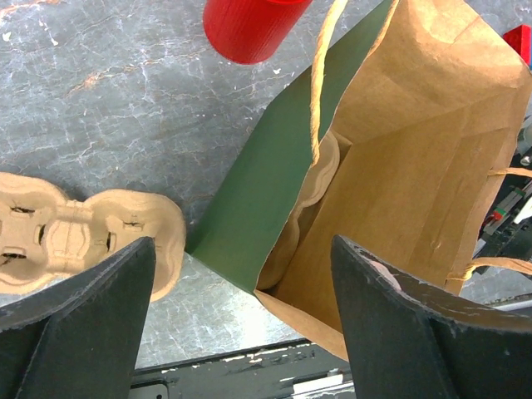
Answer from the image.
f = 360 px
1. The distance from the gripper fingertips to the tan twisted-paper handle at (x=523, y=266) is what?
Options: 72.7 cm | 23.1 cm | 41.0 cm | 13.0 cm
23.1 cm
